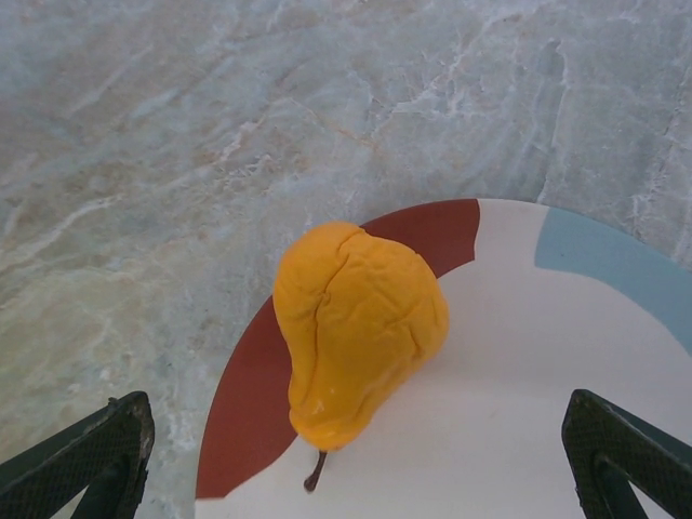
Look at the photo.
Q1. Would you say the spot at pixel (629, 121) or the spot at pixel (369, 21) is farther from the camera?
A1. spot at pixel (369, 21)

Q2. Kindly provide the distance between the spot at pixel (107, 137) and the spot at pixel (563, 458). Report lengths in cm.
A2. 30.5

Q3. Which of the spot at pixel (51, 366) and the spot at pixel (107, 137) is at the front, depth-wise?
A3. spot at pixel (51, 366)

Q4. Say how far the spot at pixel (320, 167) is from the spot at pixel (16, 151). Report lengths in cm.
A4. 19.9

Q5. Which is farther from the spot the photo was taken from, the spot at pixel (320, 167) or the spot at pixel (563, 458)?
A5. spot at pixel (320, 167)

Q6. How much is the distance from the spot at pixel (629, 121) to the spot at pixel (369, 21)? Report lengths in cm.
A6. 17.6

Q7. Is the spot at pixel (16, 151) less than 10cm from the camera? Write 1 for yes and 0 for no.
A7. 0

